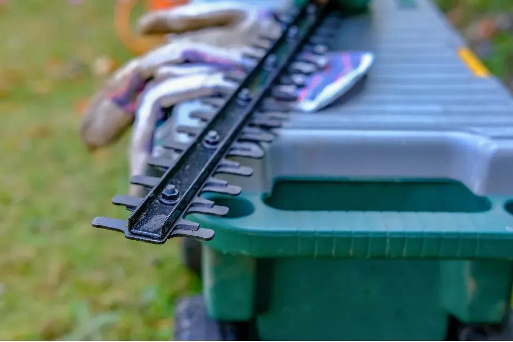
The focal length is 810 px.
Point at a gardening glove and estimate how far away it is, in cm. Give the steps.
Position in the image: (167, 99)
Opposite edges: (129, 191), (211, 68)
Apparent size = √((211 - 129)² + (191 - 68)²) = 148 px
Real size ≈ 12.1 cm
Depth = focal length · real size / apparent size = 810 · 12.1 / 148 = 66.2 cm
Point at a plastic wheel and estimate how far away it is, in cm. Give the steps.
Position in the image: (199, 323)
Opposite edges: (175, 311), (237, 340)
Apparent size = √((237 - 175)² + (340 - 311)²) = 68 px
Real size ≈ 6.1 cm
Depth = focal length · real size / apparent size = 810 · 6.1 / 68 = 72.7 cm
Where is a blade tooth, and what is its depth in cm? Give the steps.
Position in the image: (193, 233)
Opposite edges: (171, 232), (213, 234)
Apparent size = √((213 - 171)² + (234 - 232)²) = 42 px
Real size ≈ 2.8 cm
Depth = focal length · real size / apparent size = 810 · 2.8 / 42 = 54.0 cm
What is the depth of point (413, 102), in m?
0.651
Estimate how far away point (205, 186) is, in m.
0.572
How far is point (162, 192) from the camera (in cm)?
55.2
